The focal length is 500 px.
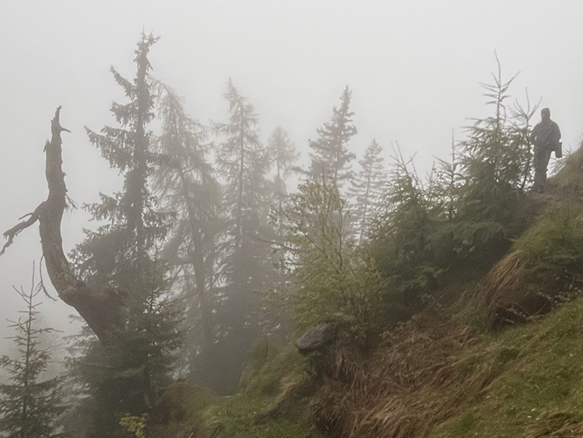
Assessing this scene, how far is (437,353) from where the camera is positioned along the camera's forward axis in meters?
10.9

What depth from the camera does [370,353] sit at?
12.3 meters

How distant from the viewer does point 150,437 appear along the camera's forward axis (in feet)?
51.0

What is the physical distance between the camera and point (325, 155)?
3141 centimetres

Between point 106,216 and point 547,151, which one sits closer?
point 547,151

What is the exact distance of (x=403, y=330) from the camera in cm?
1233

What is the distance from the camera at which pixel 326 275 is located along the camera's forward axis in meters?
12.4

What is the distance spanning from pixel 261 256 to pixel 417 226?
18313mm

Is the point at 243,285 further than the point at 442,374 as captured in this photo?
Yes

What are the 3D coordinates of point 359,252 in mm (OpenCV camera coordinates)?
(1731, 903, 13130)

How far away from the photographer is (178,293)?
35738 mm

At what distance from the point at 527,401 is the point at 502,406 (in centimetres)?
52

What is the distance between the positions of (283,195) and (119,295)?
17.4 meters

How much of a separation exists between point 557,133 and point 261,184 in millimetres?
20904

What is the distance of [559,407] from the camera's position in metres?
7.03

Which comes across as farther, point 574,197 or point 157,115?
point 157,115

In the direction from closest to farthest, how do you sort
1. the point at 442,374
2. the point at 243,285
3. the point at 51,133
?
1. the point at 442,374
2. the point at 51,133
3. the point at 243,285

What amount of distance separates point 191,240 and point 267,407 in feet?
61.1

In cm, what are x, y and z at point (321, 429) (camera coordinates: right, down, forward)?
(66, 480, 1137)

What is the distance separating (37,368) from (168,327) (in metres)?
4.40

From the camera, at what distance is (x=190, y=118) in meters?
31.6

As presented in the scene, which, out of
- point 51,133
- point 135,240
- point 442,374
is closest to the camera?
point 442,374

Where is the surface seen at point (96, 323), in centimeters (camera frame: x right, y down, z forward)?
(-753, 406, 1928)
